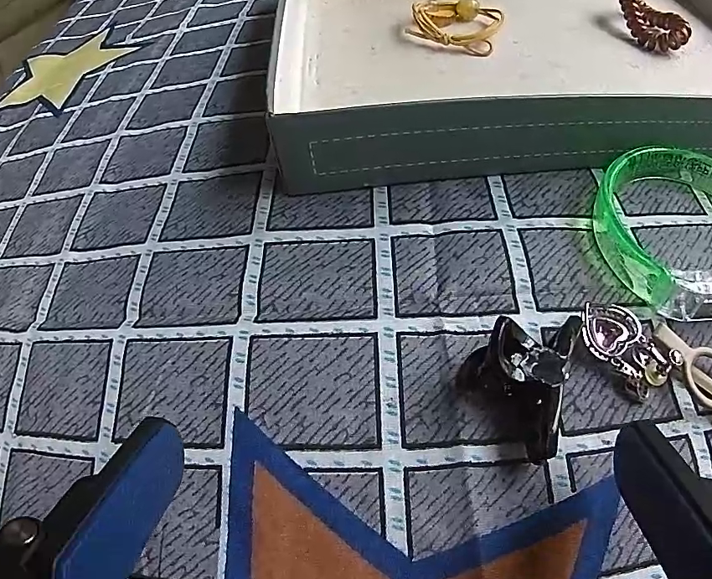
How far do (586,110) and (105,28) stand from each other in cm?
35.7

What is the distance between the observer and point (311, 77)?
0.24 meters

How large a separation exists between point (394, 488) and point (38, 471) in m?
0.11

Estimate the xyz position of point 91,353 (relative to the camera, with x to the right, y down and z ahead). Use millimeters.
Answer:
(-88, 21, 156)

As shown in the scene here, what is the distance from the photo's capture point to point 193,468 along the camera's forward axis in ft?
0.43

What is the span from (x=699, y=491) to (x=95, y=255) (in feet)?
0.66

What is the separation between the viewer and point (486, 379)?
0.13m

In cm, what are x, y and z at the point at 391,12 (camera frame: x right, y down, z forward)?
(1.9, -16.3, 27.3)

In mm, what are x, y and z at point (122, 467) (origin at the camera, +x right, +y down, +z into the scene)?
(-45, 34, 89)

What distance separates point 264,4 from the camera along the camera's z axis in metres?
0.31

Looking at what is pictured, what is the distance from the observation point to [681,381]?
0.13m

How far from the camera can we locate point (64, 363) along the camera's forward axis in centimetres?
15.4

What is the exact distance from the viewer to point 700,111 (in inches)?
6.22

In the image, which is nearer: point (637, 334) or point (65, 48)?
point (637, 334)

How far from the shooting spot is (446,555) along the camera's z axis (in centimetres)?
11.1

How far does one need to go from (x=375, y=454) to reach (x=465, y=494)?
0.083 ft

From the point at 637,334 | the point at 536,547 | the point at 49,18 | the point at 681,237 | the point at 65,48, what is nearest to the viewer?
the point at 536,547

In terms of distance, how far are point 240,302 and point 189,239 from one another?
3.8 cm

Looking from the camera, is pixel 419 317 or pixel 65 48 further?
pixel 65 48

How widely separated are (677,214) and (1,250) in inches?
11.12

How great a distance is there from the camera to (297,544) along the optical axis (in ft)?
0.38

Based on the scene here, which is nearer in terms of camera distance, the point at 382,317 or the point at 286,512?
the point at 286,512

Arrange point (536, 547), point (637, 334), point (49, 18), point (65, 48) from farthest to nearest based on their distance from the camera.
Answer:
point (49, 18)
point (65, 48)
point (637, 334)
point (536, 547)
